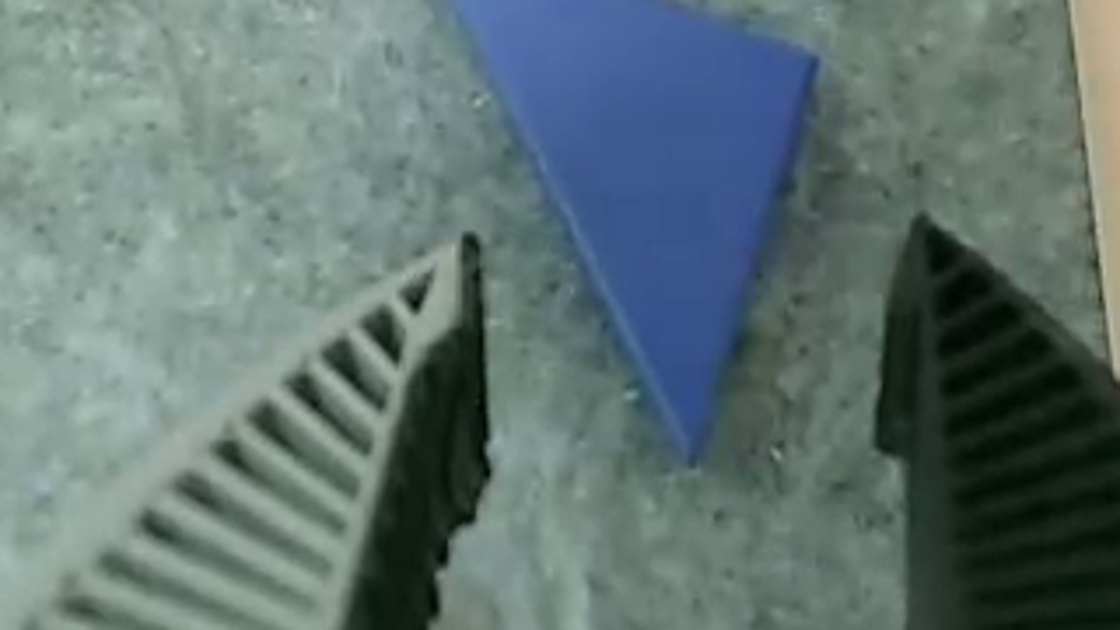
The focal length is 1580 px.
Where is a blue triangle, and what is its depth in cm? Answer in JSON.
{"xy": [652, 113], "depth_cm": 17.6}
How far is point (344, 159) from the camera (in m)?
0.18
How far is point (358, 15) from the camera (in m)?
0.18
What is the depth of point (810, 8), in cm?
19.2
